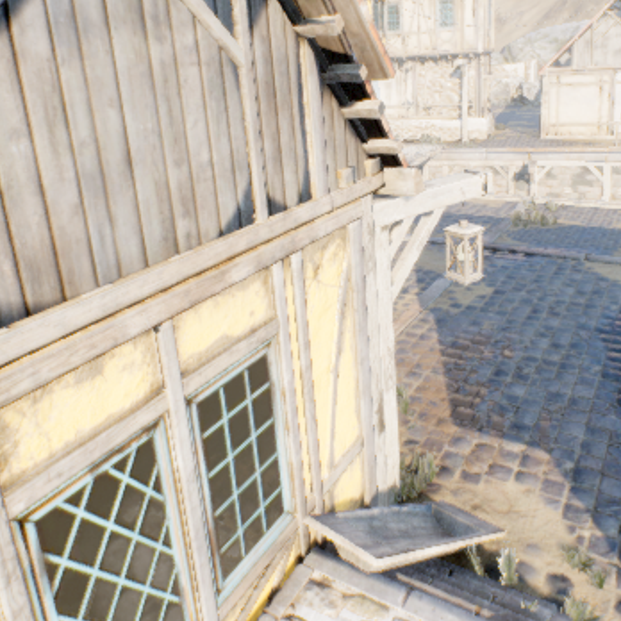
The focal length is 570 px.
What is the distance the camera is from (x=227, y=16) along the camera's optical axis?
2.80 metres

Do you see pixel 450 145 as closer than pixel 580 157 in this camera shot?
No

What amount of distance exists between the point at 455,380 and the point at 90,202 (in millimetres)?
5811

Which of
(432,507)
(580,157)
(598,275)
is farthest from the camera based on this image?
(580,157)

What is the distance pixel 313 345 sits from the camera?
4.00 m

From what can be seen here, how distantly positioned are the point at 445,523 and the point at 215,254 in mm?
3478

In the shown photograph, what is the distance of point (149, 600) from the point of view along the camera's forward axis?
3156 millimetres

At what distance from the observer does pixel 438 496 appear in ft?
18.6

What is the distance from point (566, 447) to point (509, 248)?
613 cm

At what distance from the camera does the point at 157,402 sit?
2.88 m

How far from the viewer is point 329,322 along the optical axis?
412cm

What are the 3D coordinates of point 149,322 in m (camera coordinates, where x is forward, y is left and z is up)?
(2.71, 0.72, -0.03)

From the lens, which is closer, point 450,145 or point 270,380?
point 270,380

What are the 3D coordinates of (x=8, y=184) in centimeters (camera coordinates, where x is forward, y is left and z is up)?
(213, 109, 47)

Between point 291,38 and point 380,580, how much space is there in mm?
3477

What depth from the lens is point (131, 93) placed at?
96.5 inches

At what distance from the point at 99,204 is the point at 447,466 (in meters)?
4.66

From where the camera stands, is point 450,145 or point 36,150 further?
point 450,145

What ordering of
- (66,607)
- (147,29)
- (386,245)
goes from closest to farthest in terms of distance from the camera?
(147,29) < (66,607) < (386,245)

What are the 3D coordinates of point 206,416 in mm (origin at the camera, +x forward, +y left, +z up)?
(3235, 535, -529)

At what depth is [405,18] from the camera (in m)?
24.0

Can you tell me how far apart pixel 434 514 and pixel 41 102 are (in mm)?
4563

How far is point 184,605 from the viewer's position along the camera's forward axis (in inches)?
134
